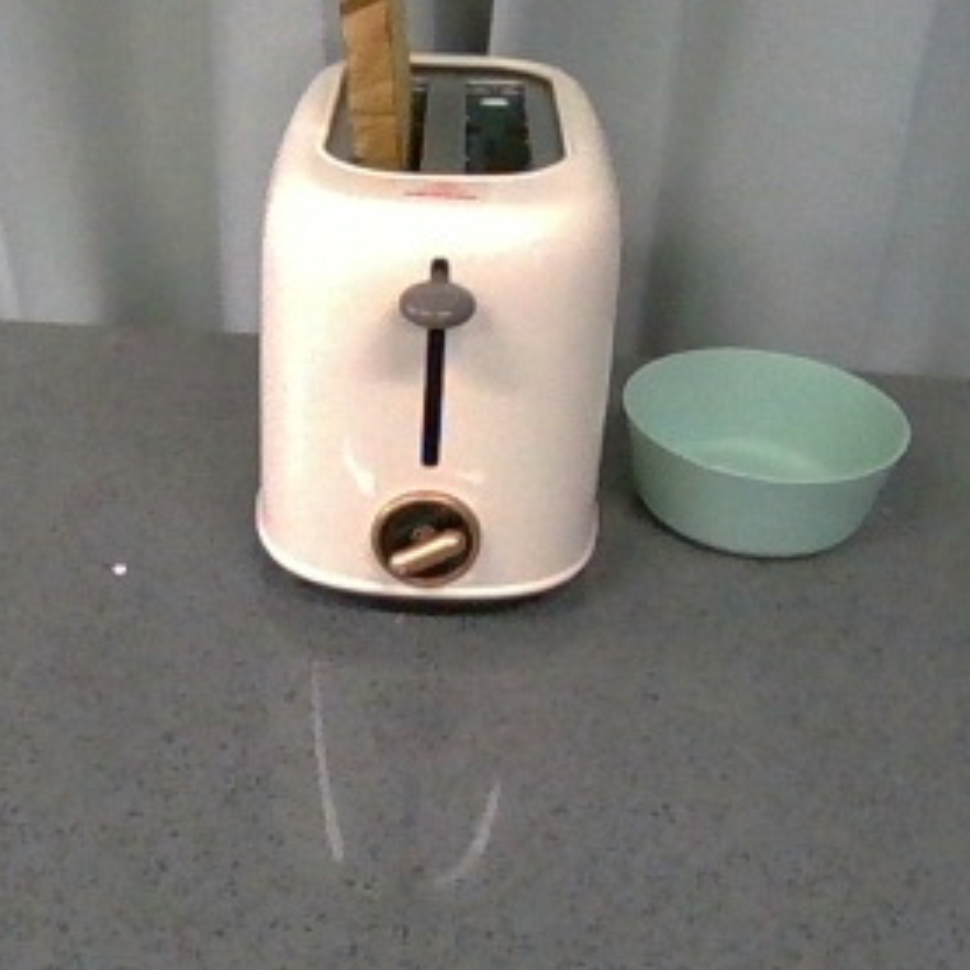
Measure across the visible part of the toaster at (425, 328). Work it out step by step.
Real span ≈ 12.3 cm
Edges: (260, 326), (610, 331)
Span in the image = √((610 - 260)² + (331 - 326)²) = 350 px
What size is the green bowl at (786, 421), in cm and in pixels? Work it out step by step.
Real span ≈ 11.4 cm
Edges: (632, 451), (905, 451)
Span in the image = 905 - 632 = 273 px
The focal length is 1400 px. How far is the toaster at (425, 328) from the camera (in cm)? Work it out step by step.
Distance from the camera = focal length · real span / span in the image = 1400 · 12.3 / 350 = 49.2 cm
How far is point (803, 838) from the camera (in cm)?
44.4
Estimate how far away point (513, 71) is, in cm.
62.7
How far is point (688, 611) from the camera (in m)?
0.555
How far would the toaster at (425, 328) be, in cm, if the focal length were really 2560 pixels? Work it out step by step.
Distance from the camera = focal length · real span / span in the image = 2560 · 12.3 / 350 = 90.0 cm
